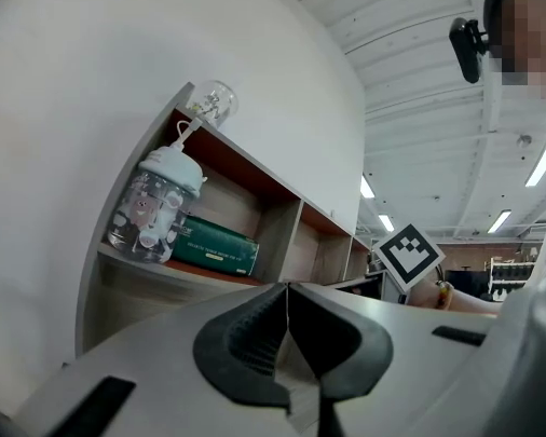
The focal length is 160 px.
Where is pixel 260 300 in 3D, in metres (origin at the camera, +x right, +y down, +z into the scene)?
(-0.008, 0.047, 0.089)

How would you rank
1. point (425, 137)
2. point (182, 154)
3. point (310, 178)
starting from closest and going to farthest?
point (182, 154)
point (310, 178)
point (425, 137)

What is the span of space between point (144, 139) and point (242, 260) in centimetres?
25.4

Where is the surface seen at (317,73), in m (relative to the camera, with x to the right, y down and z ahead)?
(0.225, -0.771, 0.660)

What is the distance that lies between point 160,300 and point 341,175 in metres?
0.860

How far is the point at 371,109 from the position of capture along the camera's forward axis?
1464 millimetres

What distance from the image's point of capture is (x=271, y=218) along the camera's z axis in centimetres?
41.5

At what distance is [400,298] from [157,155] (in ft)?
1.083

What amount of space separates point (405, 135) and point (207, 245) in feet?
8.233

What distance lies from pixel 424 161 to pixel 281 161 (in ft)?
8.813

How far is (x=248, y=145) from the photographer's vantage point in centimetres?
42.3

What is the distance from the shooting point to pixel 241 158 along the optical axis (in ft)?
0.896

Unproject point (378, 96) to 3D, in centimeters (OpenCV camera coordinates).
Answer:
(112.5, -132.2, 127.7)

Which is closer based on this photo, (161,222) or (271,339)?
(271,339)

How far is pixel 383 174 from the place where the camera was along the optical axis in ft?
8.097

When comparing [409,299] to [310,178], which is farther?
[310,178]

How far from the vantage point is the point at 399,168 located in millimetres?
2177

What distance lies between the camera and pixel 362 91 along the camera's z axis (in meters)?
1.178

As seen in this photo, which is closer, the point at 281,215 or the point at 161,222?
the point at 161,222

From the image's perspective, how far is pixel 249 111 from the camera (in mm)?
418

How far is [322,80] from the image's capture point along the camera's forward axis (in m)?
0.687

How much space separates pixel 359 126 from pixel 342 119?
320mm

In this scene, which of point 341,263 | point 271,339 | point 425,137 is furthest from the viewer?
point 425,137
